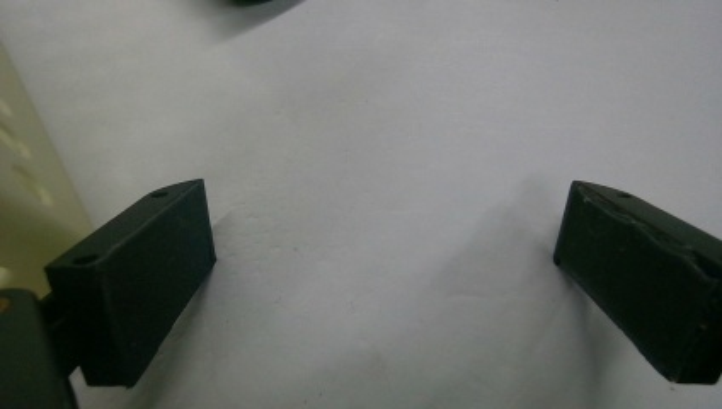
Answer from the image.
Need the closer of the spot at <632, 55> and the spot at <242, 263> to the camera.

spot at <242, 263>

I'd like the distance from the camera to the spot at <297, 210>. I need it in cm. Number only.

10.3

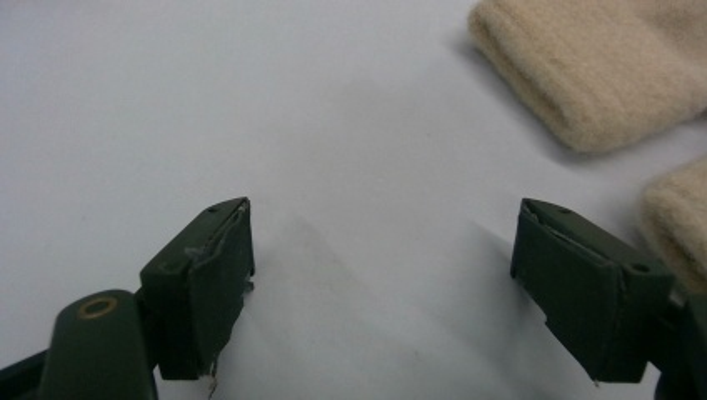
Need the closer of the spot at <254, 235> and the spot at <227, 70> to the camera.

spot at <254, 235>

I'd like the distance from the camera to the spot at <624, 57>. I need it in cm. Number only.

12.3

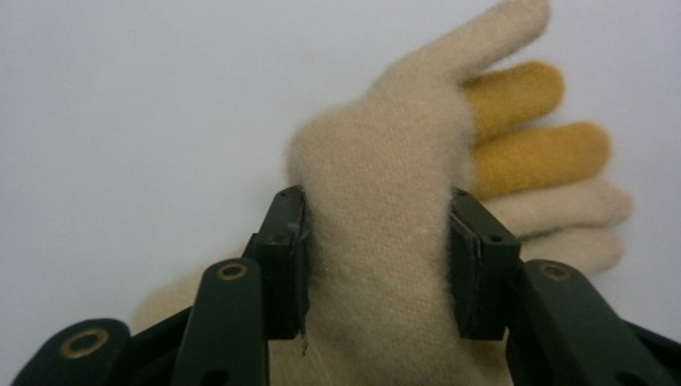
Need the closer of the spot at <362, 36> and the spot at <456, 217> to the camera.

spot at <456, 217>

I'd like the distance from the camera to the spot at <52, 24>. I need it in cm. Number only.

19.3

